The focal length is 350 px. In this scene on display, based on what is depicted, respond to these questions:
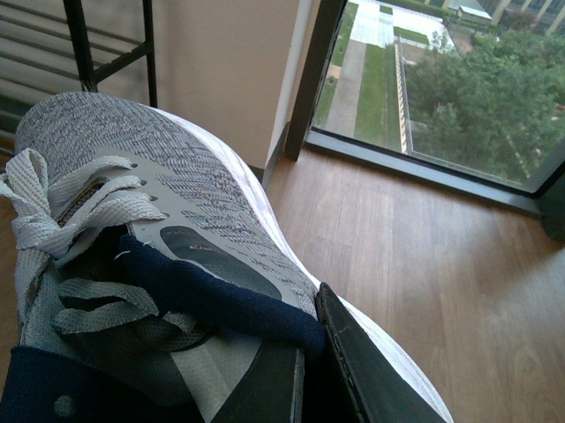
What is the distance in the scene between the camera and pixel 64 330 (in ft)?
0.305

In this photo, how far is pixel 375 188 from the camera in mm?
1086

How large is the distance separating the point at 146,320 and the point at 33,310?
3.7 centimetres

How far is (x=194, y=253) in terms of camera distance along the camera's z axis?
91 mm

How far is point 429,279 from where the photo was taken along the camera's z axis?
85.5 cm

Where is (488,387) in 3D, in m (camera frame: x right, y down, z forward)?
(0.409, 0.342, 0.691)

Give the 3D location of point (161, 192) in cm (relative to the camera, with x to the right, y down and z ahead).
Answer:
(-4.1, -0.8, 11.8)

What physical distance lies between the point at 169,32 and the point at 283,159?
503 mm

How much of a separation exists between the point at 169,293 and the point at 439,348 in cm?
78.3

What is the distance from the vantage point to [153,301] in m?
0.084

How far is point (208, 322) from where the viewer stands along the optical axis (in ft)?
0.236

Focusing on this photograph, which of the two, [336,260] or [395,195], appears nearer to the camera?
[336,260]

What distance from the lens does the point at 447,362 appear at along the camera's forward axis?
0.709 m

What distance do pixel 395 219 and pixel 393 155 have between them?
0.299m

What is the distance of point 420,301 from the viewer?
31.52 inches

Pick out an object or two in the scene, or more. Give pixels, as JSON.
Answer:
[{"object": "rack", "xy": [116, 54]}]

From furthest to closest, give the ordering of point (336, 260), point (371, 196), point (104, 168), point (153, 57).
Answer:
1. point (371, 196)
2. point (336, 260)
3. point (153, 57)
4. point (104, 168)

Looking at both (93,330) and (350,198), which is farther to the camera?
(350,198)
